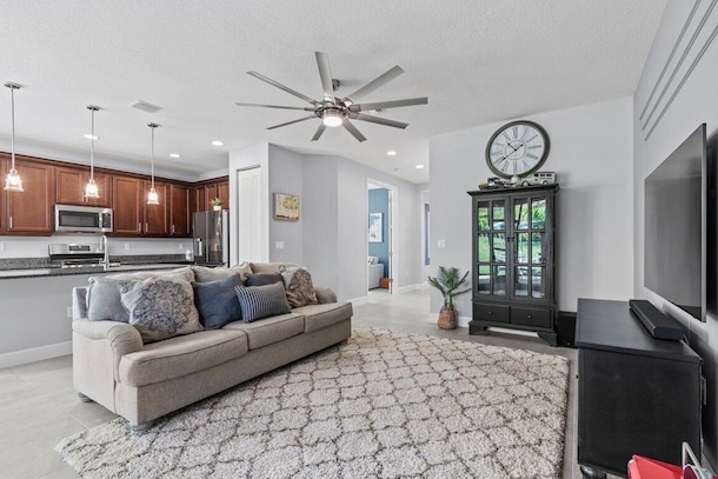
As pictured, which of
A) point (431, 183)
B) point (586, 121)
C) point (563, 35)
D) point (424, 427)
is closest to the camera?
point (424, 427)

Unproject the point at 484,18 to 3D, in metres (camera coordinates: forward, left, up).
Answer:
(2.40, -0.83, 1.47)

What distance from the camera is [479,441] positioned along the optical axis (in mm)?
1972

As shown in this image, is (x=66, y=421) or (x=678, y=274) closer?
(x=678, y=274)

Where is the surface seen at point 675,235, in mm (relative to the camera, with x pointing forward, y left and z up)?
(1878, -1647, 17)

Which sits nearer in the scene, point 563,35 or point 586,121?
point 563,35

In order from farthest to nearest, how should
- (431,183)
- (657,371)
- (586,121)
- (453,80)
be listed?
1. (431,183)
2. (586,121)
3. (453,80)
4. (657,371)

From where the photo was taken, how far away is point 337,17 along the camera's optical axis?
239 centimetres

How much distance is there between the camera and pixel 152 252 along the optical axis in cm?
674

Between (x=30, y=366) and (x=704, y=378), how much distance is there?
507 cm

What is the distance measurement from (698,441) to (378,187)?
23.7 feet

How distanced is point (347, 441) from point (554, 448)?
1.11 meters

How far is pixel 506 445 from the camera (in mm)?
1935

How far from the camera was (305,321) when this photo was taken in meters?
3.25

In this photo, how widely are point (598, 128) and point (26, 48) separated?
5.25 metres

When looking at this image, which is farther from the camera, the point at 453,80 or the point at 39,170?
the point at 39,170

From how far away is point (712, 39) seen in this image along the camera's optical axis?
5.20 feet

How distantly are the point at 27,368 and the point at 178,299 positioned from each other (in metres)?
2.01

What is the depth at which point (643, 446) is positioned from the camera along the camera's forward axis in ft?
5.14

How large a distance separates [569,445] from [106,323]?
2.95m

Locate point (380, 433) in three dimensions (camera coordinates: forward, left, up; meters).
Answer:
(2.06, -0.13, -1.13)

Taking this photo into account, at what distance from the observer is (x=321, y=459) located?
5.94 feet

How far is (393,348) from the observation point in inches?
146
